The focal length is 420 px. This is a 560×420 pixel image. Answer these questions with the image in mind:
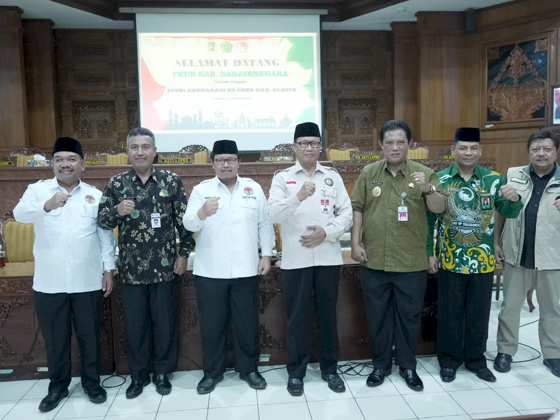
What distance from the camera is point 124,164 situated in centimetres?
643

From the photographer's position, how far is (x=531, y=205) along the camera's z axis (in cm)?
273

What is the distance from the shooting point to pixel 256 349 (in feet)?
8.93

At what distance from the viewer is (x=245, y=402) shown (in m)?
2.48

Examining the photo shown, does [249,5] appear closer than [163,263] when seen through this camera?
No

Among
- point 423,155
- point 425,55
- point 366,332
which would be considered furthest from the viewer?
point 425,55

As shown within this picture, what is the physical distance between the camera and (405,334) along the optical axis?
8.61 feet

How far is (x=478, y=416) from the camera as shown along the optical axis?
7.37ft

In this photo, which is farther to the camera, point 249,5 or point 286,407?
point 249,5

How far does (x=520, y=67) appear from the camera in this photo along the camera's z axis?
7430 mm

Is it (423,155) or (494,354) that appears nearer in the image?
(494,354)

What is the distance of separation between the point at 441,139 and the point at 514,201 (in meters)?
6.04

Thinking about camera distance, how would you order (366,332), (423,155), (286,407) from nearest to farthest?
(286,407)
(366,332)
(423,155)

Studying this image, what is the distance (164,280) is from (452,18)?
25.9 feet

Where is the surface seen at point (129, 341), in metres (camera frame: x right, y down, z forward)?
(-0.92, 0.81, 2.60)

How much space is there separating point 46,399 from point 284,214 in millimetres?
1748

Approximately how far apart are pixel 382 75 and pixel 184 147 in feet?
15.3

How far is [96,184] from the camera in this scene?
5.53 metres

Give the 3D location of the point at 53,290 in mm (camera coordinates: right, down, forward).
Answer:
(-1304, 463, 2456)

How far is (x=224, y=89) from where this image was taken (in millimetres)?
7621

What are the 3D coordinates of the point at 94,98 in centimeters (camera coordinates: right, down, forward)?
(-373, -224, 856)

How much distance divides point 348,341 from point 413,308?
2.02 feet

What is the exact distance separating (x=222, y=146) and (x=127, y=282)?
3.27ft
